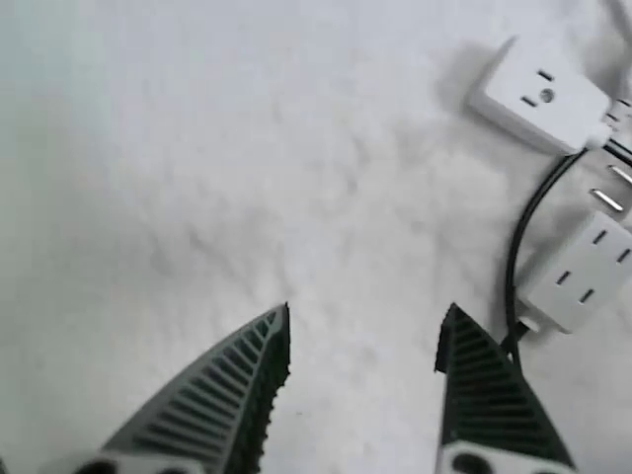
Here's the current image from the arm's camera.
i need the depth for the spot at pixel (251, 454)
Approx. 87 mm
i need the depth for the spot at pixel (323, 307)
Approx. 205 mm
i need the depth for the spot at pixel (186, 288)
Approx. 210 mm
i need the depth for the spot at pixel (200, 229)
Approx. 206 mm
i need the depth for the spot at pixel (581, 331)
Approx. 197 mm
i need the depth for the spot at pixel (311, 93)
Approx. 194 mm
